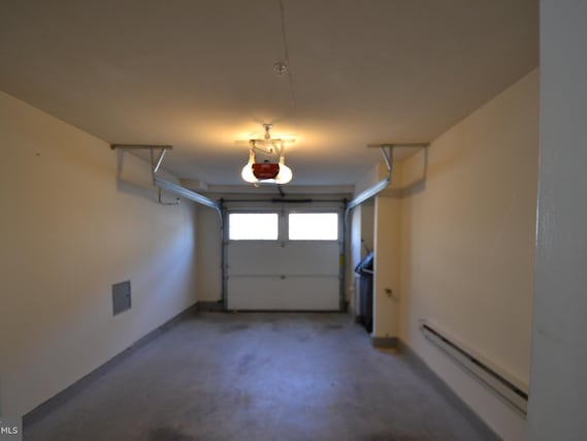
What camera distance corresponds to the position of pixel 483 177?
194 cm

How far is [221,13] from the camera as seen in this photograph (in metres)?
1.03

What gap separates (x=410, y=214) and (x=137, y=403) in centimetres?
323

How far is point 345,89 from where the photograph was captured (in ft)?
5.34

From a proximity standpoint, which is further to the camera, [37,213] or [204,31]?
[37,213]

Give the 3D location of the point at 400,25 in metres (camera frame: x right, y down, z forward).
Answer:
(0.43, -0.78, 1.12)

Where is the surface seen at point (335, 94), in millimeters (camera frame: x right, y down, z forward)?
(253, -771, 1687)

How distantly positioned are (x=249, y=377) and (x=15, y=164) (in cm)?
259

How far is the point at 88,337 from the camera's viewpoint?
94.5 inches

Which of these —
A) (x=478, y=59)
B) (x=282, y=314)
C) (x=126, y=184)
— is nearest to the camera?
(x=478, y=59)

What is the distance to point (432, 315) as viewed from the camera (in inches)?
104

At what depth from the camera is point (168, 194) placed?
13.0 feet

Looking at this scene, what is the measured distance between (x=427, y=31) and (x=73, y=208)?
8.99 feet

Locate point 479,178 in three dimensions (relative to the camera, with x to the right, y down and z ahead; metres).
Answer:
(1.30, -0.30, 1.99)

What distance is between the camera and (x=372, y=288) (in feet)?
12.9

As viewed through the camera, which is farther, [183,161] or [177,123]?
[183,161]

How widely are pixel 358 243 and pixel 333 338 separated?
159cm

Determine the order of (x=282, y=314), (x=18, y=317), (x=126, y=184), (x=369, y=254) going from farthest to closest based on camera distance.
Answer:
(x=282, y=314)
(x=369, y=254)
(x=126, y=184)
(x=18, y=317)

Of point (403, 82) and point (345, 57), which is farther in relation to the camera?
point (403, 82)

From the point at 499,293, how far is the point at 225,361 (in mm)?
2692

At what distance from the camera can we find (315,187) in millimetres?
5257

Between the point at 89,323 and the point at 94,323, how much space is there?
0.07m

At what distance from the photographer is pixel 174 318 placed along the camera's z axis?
4255 mm
